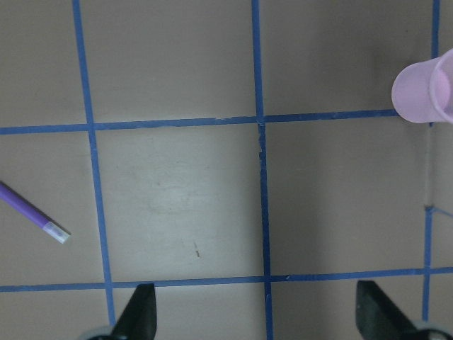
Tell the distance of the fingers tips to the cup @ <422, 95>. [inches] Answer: 13.4
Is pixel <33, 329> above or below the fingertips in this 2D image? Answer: below
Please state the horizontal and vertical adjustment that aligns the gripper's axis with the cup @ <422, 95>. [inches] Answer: right by 8.3; up by 4.7
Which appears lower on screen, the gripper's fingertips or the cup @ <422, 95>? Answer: the gripper's fingertips
